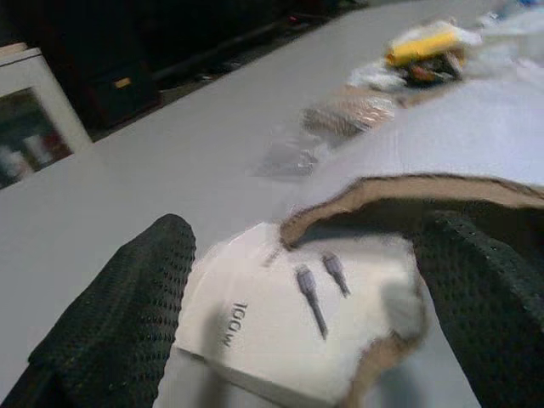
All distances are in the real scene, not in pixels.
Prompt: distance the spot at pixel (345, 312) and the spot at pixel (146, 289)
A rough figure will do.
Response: 10 cm

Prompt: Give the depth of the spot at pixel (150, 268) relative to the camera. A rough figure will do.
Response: 7 cm

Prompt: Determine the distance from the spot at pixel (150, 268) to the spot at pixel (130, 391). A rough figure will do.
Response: 2 cm

